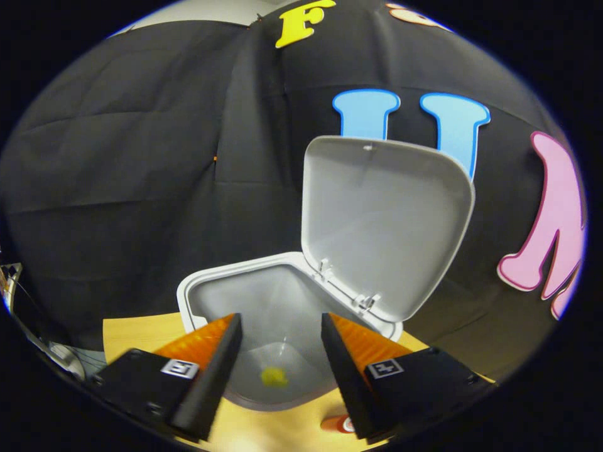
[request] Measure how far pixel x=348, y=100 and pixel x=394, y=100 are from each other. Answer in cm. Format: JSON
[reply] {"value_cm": 10.6}
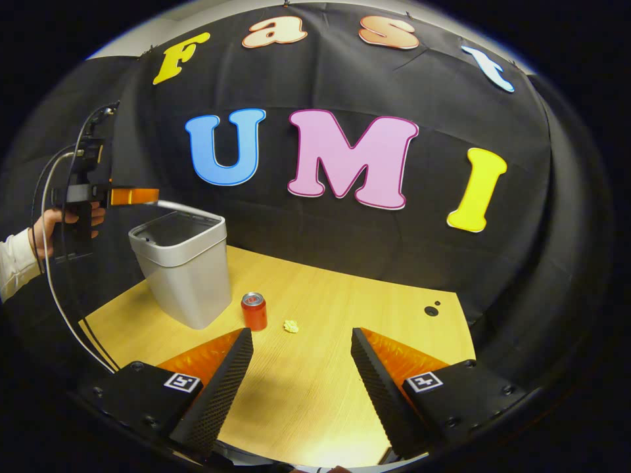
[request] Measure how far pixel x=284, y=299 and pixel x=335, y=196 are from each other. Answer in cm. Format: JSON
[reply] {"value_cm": 40.5}
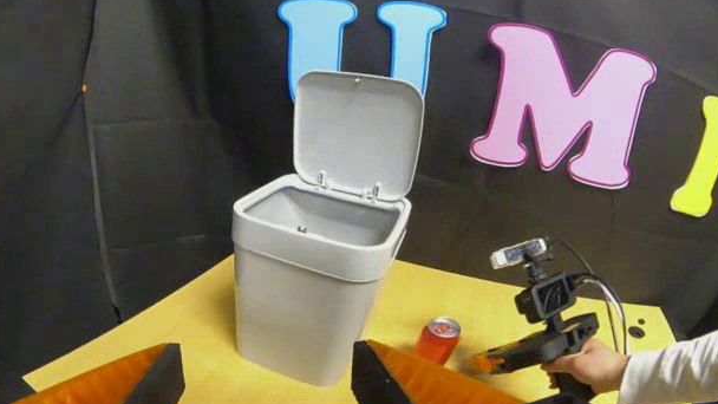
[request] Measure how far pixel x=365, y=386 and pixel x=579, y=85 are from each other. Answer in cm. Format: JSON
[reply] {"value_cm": 71.5}
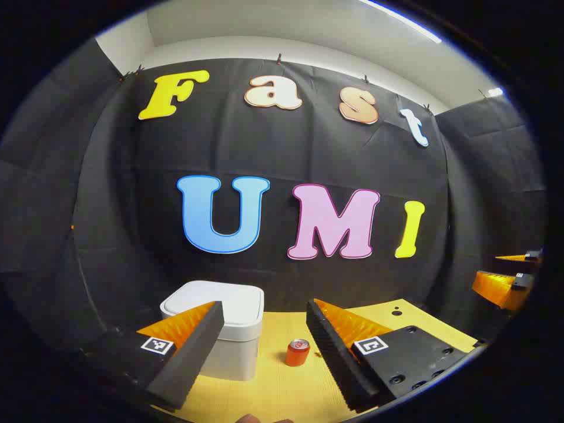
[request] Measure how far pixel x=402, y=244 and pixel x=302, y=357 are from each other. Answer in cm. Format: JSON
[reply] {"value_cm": 66.8}
